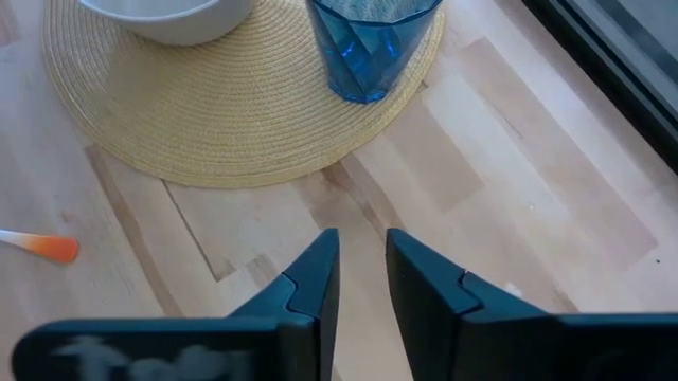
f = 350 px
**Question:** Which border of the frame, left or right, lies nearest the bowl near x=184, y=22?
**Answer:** left

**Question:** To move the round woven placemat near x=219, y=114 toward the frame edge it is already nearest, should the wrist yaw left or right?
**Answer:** right

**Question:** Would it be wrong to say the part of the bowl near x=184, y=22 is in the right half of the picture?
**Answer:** yes

